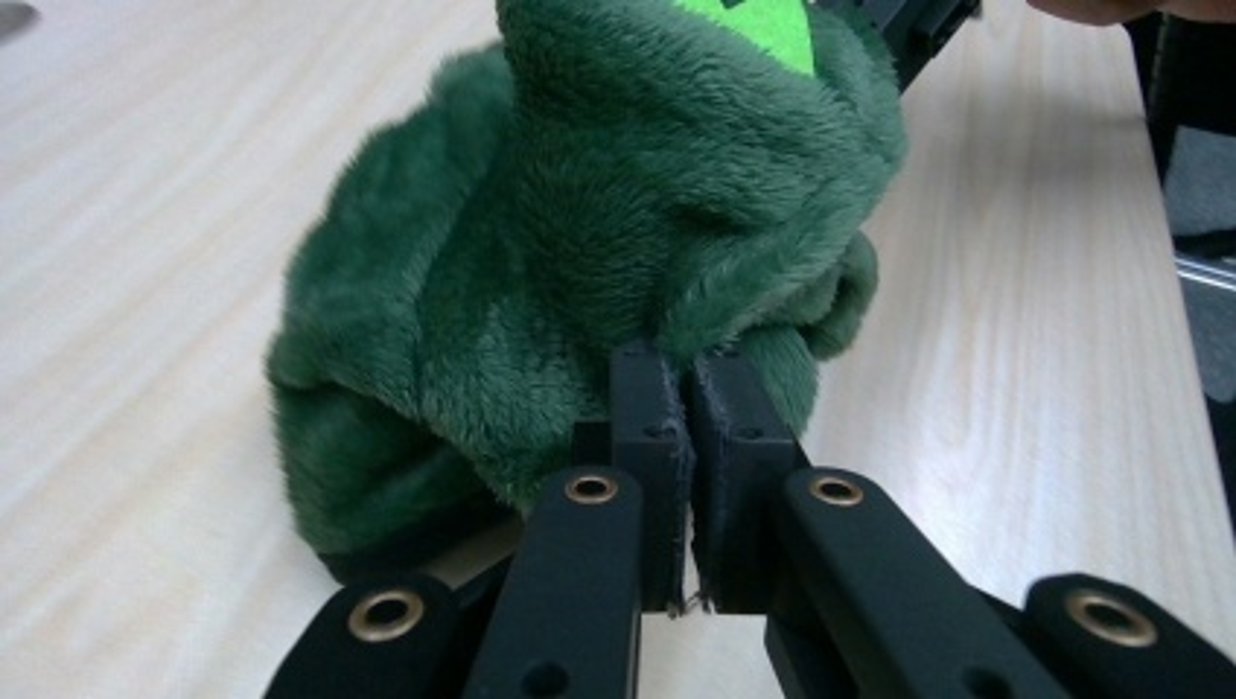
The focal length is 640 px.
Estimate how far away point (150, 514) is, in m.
0.158
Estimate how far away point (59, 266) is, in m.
0.207
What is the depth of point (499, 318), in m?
0.126
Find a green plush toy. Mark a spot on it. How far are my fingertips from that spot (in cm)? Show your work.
Where the fingertips would meet: at (672, 391), depth: about 11.4 cm
Green plush toy: at (613, 246), depth: about 11.2 cm
Ahead = object depth - fingertip depth = 11.2 - 11.4 = -0.2 cm
Right of the fingertips: about -1.0 cm
Down from the fingertips: about -2.6 cm
Total distance = sqrt(ahead^2 + right^2 + down^2) = sqrt((-0.2)^2 + (-1.0)^2 + (-2.6)^2) = 2.8 cm
